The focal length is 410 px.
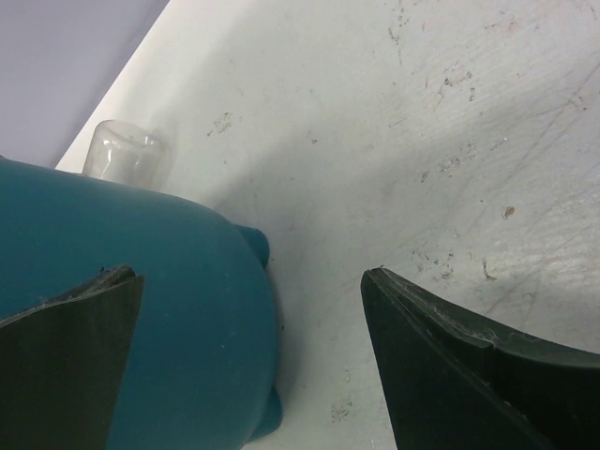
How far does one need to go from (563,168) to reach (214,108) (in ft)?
0.93

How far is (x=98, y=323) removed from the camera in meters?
0.11

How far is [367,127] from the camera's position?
250 mm

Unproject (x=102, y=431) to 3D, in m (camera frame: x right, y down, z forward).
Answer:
(-0.056, 0.059, 0.109)

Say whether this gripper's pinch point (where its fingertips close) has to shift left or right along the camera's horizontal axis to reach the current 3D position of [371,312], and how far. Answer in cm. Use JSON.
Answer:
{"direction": "right", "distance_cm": 4.3}

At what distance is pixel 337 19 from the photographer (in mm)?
275

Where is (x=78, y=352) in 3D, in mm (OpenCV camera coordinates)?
(-53, 31, 93)

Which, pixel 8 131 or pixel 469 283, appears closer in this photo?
pixel 469 283

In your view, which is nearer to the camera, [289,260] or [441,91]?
[441,91]

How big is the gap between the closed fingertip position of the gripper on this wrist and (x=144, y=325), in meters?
0.07

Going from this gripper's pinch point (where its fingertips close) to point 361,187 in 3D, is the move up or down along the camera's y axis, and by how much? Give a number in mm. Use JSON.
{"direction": "up", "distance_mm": 40}

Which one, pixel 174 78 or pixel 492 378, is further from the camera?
pixel 174 78

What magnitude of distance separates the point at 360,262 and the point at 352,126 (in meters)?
0.09

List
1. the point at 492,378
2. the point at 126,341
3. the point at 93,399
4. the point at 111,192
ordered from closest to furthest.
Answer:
the point at 492,378
the point at 93,399
the point at 126,341
the point at 111,192

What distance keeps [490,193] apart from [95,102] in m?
0.62

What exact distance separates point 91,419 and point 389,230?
17.5cm

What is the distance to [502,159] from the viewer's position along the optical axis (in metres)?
0.20

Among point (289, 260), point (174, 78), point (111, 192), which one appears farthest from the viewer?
point (174, 78)

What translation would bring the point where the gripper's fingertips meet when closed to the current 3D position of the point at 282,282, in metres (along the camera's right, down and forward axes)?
(0.006, 0.023, 0.140)

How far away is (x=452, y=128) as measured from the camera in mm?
214

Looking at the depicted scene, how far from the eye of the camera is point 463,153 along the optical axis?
20.8 centimetres

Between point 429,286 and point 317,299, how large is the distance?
7.7 centimetres

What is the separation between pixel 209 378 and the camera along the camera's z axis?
0.21m

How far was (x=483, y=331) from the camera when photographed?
0.297 ft

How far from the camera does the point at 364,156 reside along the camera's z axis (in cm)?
25.0

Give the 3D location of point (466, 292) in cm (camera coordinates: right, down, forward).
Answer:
(7.8, 3.2, 20.1)

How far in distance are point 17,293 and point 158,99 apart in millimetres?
355
